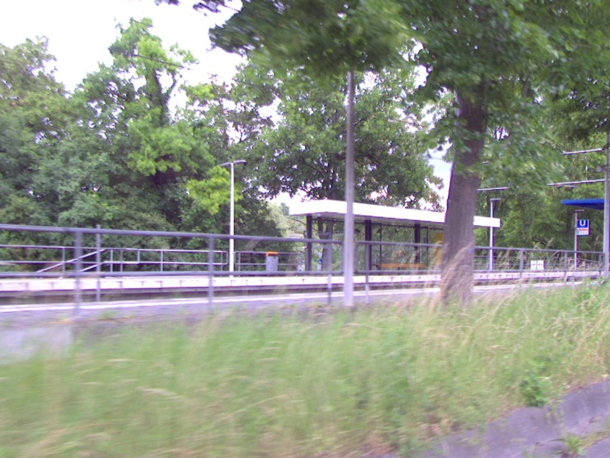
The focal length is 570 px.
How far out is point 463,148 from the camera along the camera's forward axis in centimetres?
778

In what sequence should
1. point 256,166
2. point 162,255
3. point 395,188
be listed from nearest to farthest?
point 162,255, point 256,166, point 395,188

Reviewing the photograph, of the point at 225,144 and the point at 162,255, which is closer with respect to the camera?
the point at 162,255

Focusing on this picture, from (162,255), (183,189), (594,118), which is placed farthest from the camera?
(183,189)

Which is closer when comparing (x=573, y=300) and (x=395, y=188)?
(x=573, y=300)

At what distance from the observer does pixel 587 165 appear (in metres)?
44.2

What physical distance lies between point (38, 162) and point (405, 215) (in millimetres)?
15408

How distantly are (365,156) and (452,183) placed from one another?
27.6 meters

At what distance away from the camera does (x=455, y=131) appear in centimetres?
677

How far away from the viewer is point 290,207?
882 inches

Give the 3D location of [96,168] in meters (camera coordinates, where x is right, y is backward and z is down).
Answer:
(-8.64, -23.50, -2.40)

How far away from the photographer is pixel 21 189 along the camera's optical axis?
23847 mm

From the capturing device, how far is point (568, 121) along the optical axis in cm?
1380

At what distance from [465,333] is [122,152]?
2101cm

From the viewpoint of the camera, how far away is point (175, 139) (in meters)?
22.8

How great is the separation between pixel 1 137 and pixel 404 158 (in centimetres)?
1787

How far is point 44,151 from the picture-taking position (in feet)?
85.5

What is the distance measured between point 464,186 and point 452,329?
6.41 feet

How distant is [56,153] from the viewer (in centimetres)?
2263

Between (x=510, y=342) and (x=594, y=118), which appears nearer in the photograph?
(x=510, y=342)

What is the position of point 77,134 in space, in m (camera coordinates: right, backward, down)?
(-9.35, -23.32, -3.72)

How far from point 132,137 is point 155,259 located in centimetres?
568

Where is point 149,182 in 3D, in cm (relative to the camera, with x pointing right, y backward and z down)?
(-707, -2590, -202)
